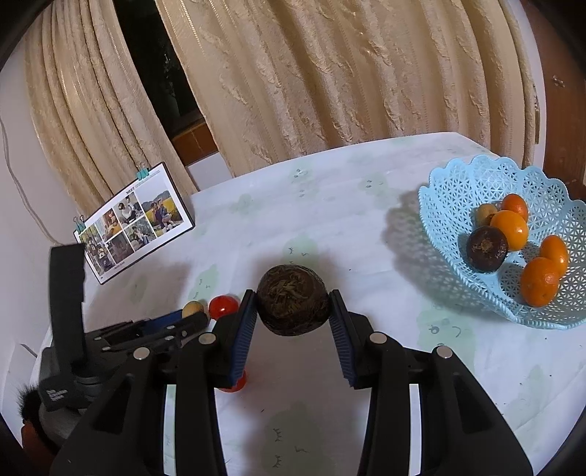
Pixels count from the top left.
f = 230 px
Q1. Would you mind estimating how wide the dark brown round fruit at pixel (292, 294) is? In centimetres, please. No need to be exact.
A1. 4

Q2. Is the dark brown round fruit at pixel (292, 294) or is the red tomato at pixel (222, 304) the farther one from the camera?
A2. red tomato

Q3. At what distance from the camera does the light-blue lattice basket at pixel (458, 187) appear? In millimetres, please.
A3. 192

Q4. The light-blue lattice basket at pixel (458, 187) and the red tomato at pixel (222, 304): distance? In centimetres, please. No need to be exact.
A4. 28

